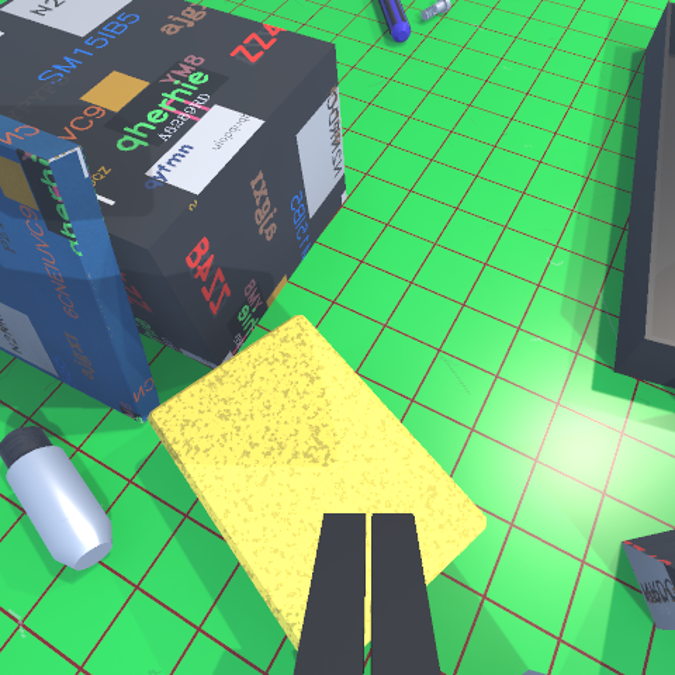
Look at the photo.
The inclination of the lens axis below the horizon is 60°.
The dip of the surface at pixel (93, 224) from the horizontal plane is 90°.
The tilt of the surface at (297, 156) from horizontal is 90°.
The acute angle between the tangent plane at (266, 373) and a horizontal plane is 0°.
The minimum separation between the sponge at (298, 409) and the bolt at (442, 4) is 25cm.
